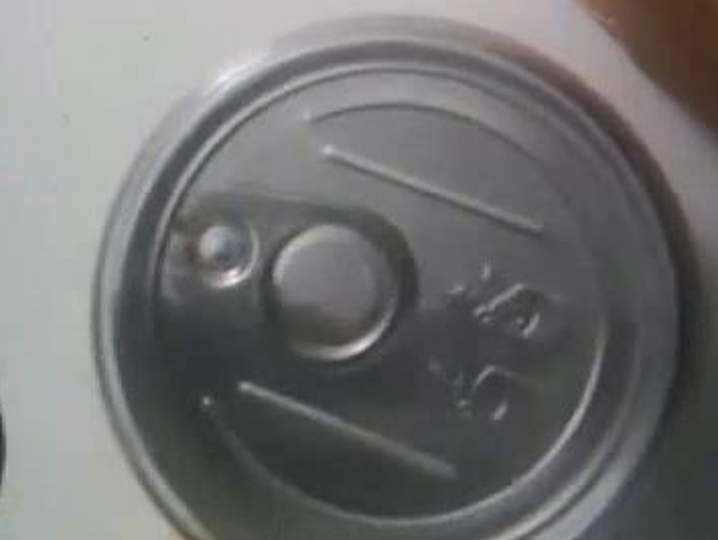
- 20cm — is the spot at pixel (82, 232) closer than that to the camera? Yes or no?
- no
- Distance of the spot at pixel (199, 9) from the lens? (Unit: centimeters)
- roughly 24.0cm
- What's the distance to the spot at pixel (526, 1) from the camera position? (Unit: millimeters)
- roughly 230mm
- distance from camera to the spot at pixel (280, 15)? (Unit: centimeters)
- roughly 23.7cm
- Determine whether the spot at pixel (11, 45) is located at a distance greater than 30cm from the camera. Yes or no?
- no
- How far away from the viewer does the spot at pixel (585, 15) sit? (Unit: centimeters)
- roughly 22.8cm
